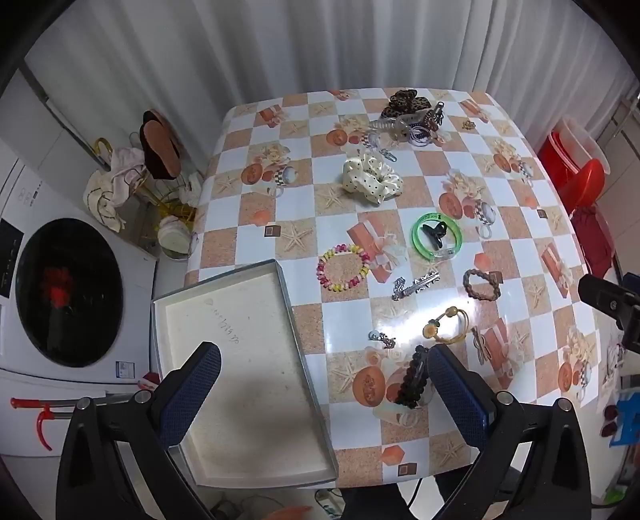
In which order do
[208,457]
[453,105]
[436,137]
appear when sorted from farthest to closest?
[453,105] > [436,137] > [208,457]

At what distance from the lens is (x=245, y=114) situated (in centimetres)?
49.7

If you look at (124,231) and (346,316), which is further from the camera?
(124,231)

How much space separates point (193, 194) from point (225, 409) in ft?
2.916

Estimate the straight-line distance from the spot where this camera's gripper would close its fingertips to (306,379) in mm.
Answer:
161

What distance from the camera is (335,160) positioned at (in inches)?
16.17

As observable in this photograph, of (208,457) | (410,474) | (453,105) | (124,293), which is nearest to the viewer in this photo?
(410,474)

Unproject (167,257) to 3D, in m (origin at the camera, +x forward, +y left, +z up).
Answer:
(1.049, 0.768, 0.078)

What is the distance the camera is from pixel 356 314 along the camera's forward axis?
12.58 inches

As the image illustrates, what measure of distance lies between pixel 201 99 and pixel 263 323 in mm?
790

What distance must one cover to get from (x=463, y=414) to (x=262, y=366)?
27.5cm

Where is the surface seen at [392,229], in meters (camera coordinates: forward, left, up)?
(0.355, -0.104, 0.066)

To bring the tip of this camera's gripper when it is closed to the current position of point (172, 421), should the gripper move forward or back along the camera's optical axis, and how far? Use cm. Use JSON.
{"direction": "back", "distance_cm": 6.7}

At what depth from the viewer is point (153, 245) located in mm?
1080

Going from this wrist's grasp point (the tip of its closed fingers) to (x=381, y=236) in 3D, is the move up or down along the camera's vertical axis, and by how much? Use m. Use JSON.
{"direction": "up", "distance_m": 0.089}

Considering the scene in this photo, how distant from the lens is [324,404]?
28.5 centimetres

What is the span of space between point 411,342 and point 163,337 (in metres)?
0.362

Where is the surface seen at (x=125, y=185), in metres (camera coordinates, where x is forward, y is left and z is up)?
(0.577, 0.645, 0.289)

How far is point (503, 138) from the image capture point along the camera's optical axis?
400 mm

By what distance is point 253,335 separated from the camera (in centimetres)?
31.6

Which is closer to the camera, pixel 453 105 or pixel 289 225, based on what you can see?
pixel 289 225

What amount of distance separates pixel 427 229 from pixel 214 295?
13.03 inches

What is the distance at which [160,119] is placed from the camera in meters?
0.605

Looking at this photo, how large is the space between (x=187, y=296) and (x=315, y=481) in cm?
31.4

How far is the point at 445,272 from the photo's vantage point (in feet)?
1.062

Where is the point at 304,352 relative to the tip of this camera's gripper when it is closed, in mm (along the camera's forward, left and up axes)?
(179, 24, -68)

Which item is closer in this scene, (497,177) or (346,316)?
(346,316)
